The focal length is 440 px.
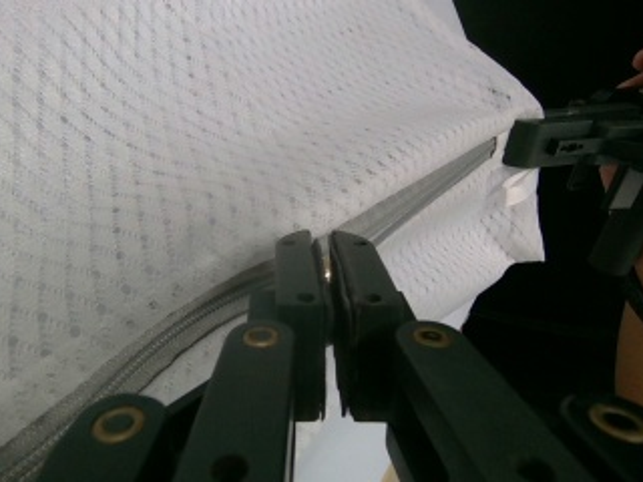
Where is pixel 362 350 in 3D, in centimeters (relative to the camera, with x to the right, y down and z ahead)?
(0.7, 1.9, 7.6)

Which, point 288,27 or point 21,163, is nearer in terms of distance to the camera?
point 21,163

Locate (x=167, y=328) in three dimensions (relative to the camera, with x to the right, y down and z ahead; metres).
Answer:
(-0.036, 0.020, 0.099)

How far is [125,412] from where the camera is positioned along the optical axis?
55 mm

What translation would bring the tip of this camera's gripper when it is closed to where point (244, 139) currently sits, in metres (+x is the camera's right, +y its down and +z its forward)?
(-0.026, -0.037, 0.038)

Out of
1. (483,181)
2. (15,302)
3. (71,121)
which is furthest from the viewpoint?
(483,181)

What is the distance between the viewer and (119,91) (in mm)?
119

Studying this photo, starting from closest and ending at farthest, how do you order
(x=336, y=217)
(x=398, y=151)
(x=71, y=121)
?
(x=71, y=121) → (x=336, y=217) → (x=398, y=151)

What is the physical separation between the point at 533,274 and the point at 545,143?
0.847 feet

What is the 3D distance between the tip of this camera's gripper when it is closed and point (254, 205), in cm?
2.4

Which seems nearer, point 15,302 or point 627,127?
point 15,302

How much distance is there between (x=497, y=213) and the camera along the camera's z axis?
0.25 metres

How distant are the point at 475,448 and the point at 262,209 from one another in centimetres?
8.5

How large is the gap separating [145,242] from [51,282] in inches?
0.88

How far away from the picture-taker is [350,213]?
5.56 inches

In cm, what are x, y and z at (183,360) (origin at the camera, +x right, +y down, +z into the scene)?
(-3.5, 3.0, 10.8)

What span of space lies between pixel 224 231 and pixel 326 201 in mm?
34

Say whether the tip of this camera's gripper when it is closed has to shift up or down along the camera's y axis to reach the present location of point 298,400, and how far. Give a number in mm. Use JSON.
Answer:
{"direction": "down", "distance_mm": 26}

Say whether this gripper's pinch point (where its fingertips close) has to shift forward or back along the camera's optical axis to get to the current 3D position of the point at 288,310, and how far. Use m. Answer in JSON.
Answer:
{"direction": "back", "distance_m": 0.035}

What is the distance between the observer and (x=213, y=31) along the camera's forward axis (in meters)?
0.16

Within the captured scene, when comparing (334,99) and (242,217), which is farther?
(334,99)

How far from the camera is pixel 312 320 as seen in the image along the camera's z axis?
0.08m

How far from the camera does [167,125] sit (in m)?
0.13

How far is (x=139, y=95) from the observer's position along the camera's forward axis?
0.12 metres

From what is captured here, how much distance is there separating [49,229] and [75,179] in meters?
0.01

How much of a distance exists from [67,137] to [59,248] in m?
0.03

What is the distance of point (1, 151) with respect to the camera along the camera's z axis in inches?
3.58
